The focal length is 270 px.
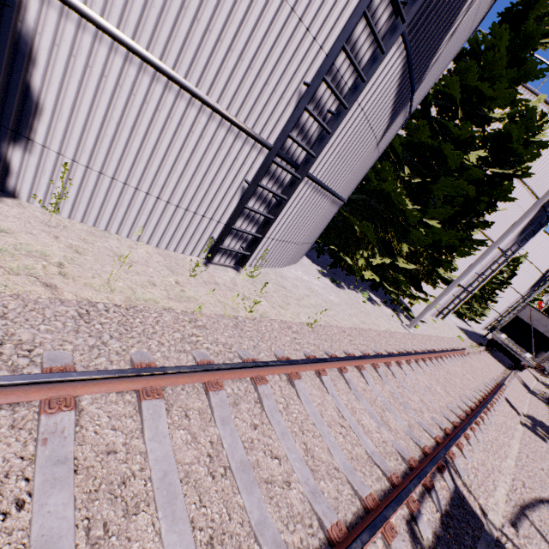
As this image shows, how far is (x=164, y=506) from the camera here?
2.19 meters

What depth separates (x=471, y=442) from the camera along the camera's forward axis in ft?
20.9

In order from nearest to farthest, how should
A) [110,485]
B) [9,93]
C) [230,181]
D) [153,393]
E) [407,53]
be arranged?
[110,485], [153,393], [9,93], [230,181], [407,53]

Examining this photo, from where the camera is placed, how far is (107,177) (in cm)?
448

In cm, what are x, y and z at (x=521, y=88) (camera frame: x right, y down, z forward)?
(1229, -922, 1363)

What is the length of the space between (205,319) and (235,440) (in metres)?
1.98

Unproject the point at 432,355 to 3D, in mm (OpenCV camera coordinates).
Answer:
(5932, 3038, 10289)

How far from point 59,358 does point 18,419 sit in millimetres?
576

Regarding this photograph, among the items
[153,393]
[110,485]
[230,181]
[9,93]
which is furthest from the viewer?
[230,181]

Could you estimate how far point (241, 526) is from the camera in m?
2.42

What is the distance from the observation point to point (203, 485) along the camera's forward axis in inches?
98.2

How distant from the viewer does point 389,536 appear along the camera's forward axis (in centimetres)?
307

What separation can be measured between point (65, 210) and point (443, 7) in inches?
322

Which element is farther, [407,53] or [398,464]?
[407,53]

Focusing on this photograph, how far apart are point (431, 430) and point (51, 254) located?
7600 mm

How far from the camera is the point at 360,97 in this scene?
5.77m

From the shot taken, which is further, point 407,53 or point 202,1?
point 407,53

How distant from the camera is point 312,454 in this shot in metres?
3.51

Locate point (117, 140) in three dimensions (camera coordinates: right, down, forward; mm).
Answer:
(-2424, -2067, 4227)

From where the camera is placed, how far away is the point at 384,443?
14.8 feet

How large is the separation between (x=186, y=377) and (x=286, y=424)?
4.89 feet

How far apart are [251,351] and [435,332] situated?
580 inches

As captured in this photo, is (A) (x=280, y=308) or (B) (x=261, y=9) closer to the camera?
(B) (x=261, y=9)
